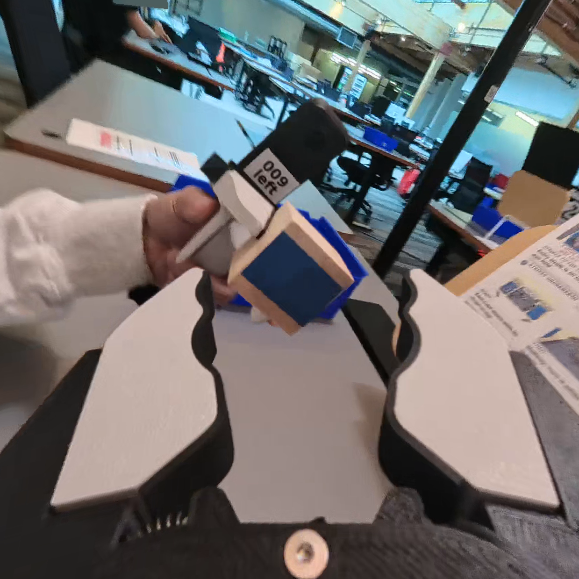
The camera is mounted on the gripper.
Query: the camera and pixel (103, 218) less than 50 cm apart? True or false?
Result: true
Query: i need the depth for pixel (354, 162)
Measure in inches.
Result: About 151.1 in.
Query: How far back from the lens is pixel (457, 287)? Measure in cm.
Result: About 44.6 cm.
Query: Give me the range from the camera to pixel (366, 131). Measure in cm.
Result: Maybe 356.6 cm.
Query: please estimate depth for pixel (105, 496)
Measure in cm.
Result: It's 6.2 cm away.
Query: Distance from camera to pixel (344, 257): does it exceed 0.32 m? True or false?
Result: true
